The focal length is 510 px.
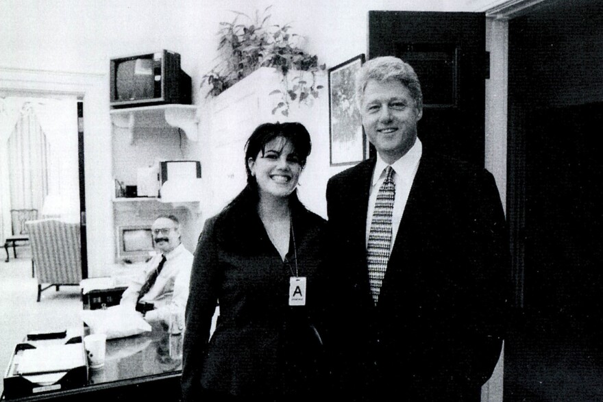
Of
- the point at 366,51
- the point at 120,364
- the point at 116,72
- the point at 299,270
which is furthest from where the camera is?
the point at 116,72

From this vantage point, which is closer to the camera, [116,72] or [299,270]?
[299,270]

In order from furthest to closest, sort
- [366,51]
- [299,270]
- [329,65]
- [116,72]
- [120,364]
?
[116,72] → [329,65] → [366,51] → [120,364] → [299,270]

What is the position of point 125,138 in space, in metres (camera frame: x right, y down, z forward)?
(-1.47, -0.52, 4.23)

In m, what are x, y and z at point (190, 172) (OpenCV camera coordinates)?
(-0.87, -0.22, 3.94)

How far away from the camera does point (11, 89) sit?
12.4 ft

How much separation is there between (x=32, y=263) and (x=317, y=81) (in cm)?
592

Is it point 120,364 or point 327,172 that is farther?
point 327,172

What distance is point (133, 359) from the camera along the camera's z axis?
1969mm

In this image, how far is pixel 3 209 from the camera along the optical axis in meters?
9.40

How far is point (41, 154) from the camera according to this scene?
9586mm

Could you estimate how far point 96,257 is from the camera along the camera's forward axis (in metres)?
4.09

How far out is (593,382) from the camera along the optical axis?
3.14 metres

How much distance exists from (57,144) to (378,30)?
816cm

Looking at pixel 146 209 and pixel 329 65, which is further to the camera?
pixel 146 209

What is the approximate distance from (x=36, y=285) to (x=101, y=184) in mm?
3456

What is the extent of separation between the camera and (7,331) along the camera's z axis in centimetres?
464

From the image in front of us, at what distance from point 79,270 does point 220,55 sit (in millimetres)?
3419

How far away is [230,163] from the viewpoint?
3.34 metres

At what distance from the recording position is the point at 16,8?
3736mm

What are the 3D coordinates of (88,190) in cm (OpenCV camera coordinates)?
(-172, -9, 409)

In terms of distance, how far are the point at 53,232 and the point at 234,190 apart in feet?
11.8

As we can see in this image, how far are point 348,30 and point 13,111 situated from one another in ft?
28.2
